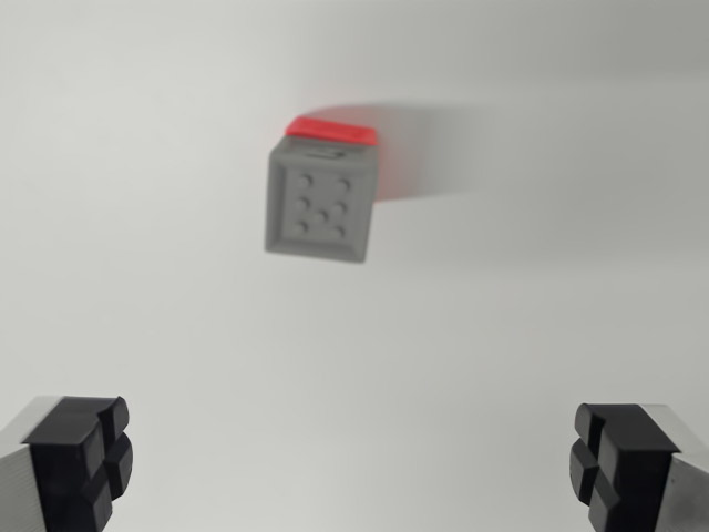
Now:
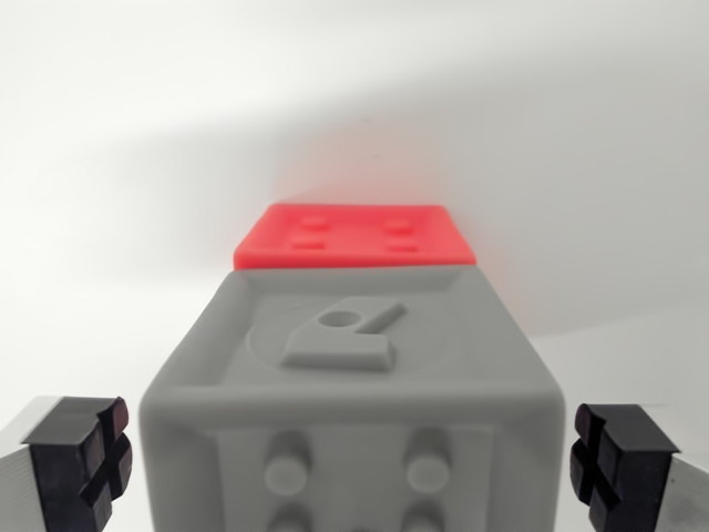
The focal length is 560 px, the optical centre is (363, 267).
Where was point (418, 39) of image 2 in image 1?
[371, 51]
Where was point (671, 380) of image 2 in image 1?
[470, 227]
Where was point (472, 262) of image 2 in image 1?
[374, 145]
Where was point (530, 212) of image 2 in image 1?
[412, 137]
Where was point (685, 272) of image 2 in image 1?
[479, 175]
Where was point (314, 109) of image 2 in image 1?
[321, 75]
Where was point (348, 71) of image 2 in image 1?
[339, 61]
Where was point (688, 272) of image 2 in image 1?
[480, 175]
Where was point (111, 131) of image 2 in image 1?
[229, 72]
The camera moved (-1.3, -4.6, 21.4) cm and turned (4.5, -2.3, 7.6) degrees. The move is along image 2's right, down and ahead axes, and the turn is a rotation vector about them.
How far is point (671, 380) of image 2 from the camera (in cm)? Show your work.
In image 1: (470, 227)
Lens distortion: small
Without the rotation = (470, 227) rotated by (-4.5, 2.3, -7.6) degrees = (490, 255)
Disparity in x = 490 - 671 = -181 px
Pixels from centre = 490 - 363 = 127 px
Depth = (focal length * move right - pixels from centre * move ahead) / disparity = (560 * (-1.3) - 127 * 21.4) / (-181) = (-728 - 2717.8) / (-181) = -3445.8 / (-181) = 19.0 cm
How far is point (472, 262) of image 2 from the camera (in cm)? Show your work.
In image 1: (374, 145)
Lens distortion: small
Without the rotation = (374, 145) rotated by (-4.5, 2.3, -7.6) degrees = (383, 188)
Disparity in x = 383 - 472 = -89 px
Pixels from centre = 383 - 363 = 20 px
Depth = (focal length * move right - pixels from centre * move ahead) / disparity = (560 * (-1.3) - 20 * 21.4) / (-89) = (-728 - 428) / (-89) = -1156 / (-89) = 13.0 cm
